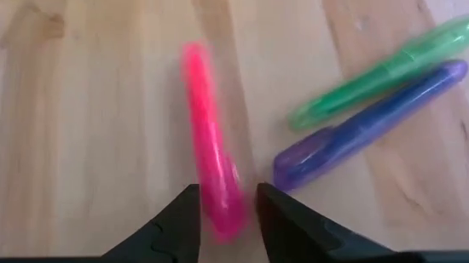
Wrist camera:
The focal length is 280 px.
[request] In this frame rotated by 180 degrees, is the green marker at column 428, row 49 to the right or left of the pink marker at column 222, row 195?
[reply] Left.
[request] If a plate must go to the right of both the pink marker at column 222, row 195 and the green marker at column 428, row 49 in the image, which one must it go beside, the green marker at column 428, row 49 or the pink marker at column 222, row 195?
[reply] The green marker.
